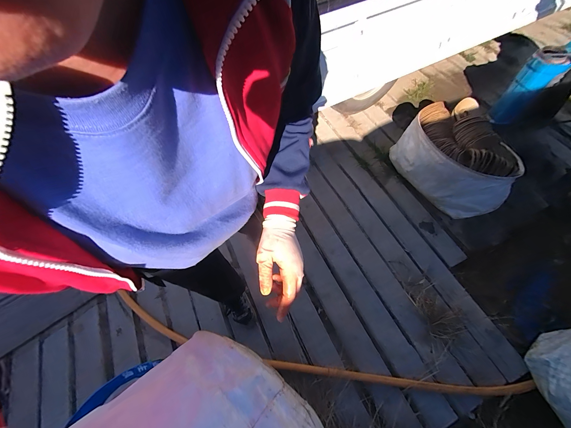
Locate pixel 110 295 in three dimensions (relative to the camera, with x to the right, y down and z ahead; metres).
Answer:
(-0.899, 0.421, 1.241)

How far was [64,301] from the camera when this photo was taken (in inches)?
45.82

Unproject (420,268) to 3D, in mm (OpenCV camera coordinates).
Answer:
(708, 286, 1266)

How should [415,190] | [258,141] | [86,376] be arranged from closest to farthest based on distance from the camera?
[258,141]
[86,376]
[415,190]

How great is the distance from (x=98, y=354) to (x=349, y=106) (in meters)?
1.993

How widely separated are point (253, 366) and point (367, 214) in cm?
120.3

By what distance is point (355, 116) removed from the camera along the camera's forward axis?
181.8 centimetres

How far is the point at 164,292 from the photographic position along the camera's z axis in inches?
48.79

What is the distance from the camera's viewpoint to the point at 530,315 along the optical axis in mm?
1212

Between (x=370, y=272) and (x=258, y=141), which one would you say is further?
(x=370, y=272)

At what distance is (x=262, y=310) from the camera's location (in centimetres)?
118.6

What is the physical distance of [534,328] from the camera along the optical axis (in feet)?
3.851

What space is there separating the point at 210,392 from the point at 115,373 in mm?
1068

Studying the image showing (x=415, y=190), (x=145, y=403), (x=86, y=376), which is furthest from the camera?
(x=415, y=190)

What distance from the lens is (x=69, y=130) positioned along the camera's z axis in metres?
0.133

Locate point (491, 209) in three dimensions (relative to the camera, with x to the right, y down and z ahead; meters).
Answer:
(1.081, -0.021, 1.268)

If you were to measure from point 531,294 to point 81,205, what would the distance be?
184.7 centimetres

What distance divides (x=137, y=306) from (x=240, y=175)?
4.083ft

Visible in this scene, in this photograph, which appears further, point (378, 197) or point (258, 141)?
point (378, 197)

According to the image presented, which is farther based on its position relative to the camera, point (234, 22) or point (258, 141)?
point (258, 141)

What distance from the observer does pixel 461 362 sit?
1060mm

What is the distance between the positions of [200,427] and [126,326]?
1.111 m

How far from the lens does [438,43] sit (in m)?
1.467
